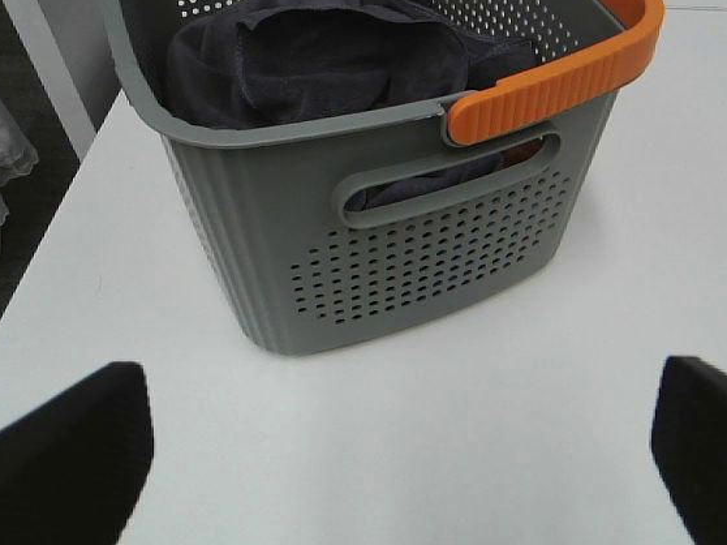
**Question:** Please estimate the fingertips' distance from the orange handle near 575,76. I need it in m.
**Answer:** 0.213

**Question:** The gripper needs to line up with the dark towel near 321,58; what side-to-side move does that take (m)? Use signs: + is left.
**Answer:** 0.051

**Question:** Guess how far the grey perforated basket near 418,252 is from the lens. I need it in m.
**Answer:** 0.352

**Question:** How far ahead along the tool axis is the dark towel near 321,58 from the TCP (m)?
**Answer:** 0.356

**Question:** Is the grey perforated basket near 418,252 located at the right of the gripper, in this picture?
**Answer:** yes

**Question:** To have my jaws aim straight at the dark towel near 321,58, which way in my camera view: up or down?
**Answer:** up

